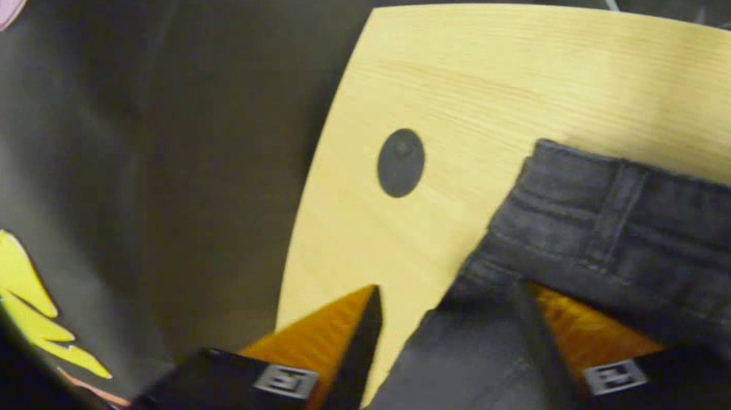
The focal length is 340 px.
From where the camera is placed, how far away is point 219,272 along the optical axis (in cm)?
40.6

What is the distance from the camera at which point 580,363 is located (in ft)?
0.23

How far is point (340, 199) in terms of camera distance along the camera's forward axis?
35.1 centimetres

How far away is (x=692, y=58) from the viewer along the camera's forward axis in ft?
0.28

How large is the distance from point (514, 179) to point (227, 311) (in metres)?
0.44

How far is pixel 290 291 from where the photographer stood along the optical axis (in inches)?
18.28

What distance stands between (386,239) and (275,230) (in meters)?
0.19

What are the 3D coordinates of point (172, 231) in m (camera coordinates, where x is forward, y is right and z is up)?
(0.339, -0.225, -0.044)

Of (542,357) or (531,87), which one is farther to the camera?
(531,87)

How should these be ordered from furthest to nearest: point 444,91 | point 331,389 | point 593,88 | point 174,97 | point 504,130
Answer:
point 174,97
point 444,91
point 504,130
point 593,88
point 331,389

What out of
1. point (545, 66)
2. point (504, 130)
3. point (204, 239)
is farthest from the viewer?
point (204, 239)

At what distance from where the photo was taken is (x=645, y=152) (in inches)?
4.65

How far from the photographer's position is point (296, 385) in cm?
7.6

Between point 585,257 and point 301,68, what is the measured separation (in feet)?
1.07

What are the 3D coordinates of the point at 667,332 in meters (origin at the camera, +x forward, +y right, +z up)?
(0.085, 0.114, -0.069)

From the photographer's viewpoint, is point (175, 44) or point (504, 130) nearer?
point (504, 130)

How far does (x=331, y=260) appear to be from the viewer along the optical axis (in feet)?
1.21

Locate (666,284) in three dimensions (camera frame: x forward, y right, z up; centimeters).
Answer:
(9.2, 11.7, -4.5)

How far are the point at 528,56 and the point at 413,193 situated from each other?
145 millimetres

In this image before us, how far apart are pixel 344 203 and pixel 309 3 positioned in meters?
0.24

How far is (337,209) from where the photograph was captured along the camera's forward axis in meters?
0.36

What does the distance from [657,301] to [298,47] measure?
0.37 meters

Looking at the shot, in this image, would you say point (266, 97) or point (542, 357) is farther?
point (266, 97)
